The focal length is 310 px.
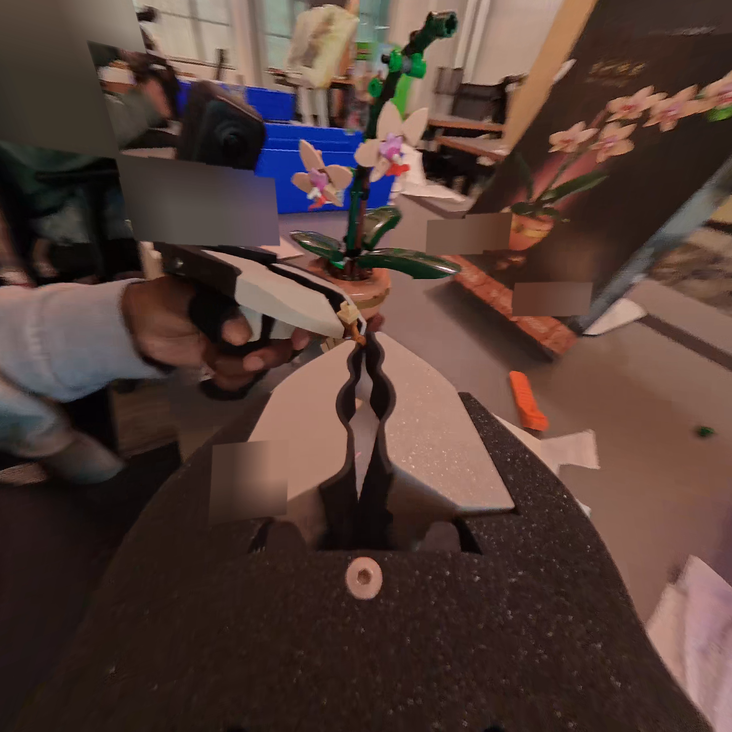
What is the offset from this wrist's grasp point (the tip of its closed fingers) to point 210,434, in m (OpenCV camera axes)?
(-0.112, 0.061, 0.080)

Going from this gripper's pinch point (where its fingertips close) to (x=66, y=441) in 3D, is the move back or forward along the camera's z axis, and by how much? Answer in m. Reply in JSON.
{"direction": "forward", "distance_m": 0.120}

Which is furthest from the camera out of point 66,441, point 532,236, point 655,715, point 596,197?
point 532,236

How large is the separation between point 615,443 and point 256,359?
0.30 meters

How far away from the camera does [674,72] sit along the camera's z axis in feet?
0.84

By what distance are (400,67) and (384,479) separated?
0.610 ft

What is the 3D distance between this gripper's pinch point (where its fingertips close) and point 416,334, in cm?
21.3

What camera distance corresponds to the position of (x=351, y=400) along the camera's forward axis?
102 mm

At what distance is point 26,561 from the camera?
19.3cm

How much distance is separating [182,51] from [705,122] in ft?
22.18

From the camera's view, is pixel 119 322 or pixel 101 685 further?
pixel 119 322

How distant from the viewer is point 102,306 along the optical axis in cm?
20.3

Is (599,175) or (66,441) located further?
(599,175)

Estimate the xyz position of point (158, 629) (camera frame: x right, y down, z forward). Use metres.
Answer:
(-0.030, 0.038, 0.044)

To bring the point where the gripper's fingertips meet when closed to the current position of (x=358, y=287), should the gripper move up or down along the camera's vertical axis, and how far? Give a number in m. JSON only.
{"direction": "up", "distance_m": 0.056}

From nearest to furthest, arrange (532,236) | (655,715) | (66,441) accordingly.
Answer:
1. (655,715)
2. (66,441)
3. (532,236)

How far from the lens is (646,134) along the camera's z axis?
0.26 meters

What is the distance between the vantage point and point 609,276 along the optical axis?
26.8cm

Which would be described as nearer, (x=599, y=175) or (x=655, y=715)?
(x=655, y=715)

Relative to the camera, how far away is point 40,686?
0.546 ft

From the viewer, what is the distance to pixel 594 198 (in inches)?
11.23

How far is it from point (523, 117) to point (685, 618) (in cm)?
55.2

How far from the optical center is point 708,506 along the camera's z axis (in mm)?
230

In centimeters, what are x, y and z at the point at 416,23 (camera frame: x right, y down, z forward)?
(78.5, -536.7, 480.6)

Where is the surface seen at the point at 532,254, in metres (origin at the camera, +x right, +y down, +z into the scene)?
(0.172, -0.115, 0.318)

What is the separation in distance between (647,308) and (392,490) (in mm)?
586

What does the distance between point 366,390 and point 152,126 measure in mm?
961
